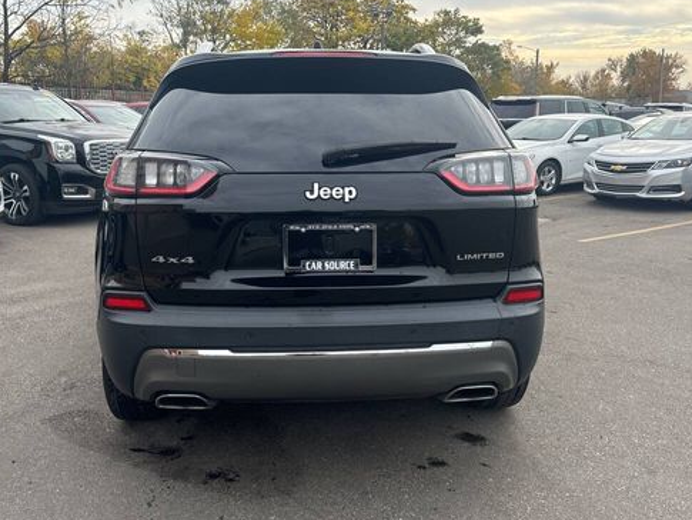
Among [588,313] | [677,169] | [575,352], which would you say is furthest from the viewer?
[677,169]

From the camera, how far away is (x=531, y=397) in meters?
3.81

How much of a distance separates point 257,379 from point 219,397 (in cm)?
21

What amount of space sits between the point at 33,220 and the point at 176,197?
7.33 m

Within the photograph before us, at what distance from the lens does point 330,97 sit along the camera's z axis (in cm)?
279

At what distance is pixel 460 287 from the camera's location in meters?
2.68

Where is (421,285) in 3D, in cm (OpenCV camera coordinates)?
(30, 10, 265)

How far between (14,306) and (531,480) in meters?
4.32

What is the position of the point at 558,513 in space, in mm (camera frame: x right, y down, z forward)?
(861, 1026, 2733)

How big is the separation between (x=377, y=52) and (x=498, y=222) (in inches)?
38.7

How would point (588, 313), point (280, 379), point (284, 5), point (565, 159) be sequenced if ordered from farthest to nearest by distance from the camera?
1. point (284, 5)
2. point (565, 159)
3. point (588, 313)
4. point (280, 379)

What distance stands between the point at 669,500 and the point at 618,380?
4.32 feet

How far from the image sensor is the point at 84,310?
528cm

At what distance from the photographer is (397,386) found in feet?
8.63

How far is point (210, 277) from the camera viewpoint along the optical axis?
2582mm

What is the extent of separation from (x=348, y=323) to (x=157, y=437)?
1.35 metres

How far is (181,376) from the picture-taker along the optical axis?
2.57 meters

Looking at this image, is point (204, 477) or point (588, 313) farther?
point (588, 313)

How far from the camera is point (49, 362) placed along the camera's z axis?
4.22 meters

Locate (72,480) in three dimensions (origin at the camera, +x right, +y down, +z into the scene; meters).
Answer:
(-1.20, 0.96, 2.90)

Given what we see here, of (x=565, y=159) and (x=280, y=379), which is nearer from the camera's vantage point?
(x=280, y=379)

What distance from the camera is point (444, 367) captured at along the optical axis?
8.57 ft
